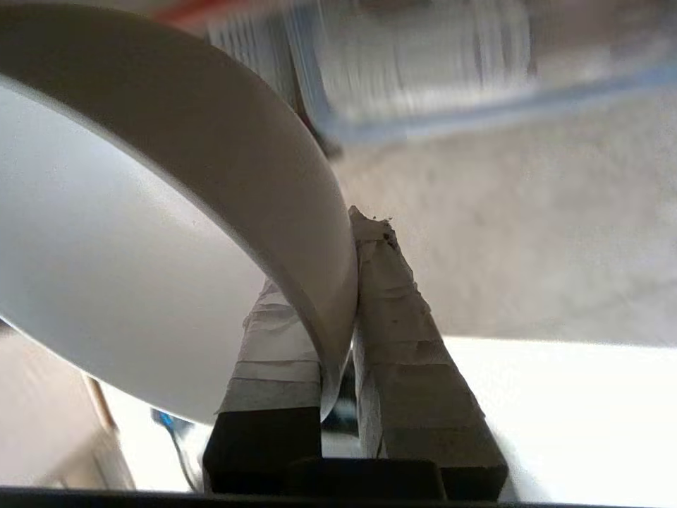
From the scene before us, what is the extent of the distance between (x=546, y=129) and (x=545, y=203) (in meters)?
0.096

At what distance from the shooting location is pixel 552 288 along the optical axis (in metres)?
0.659

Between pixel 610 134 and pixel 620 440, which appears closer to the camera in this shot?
pixel 610 134

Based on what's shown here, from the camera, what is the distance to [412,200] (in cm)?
69.7

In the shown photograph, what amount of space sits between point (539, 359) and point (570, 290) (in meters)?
0.120

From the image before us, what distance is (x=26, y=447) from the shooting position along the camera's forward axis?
3.462 feet

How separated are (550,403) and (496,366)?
0.309 ft

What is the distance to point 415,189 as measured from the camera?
68.8 centimetres

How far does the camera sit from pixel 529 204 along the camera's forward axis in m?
0.636

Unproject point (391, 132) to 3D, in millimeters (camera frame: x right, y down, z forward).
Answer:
(42, -100, 380)

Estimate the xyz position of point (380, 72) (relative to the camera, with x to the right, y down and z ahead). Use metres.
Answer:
(0.032, -0.145, 0.366)

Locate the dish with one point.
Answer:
(54, 232)

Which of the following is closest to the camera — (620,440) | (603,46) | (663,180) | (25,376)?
(603,46)

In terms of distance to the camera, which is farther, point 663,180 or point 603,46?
point 663,180

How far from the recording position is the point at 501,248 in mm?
670

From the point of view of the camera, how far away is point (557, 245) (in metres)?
0.638

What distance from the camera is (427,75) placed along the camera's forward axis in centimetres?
35.8

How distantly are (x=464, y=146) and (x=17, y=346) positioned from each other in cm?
108.8
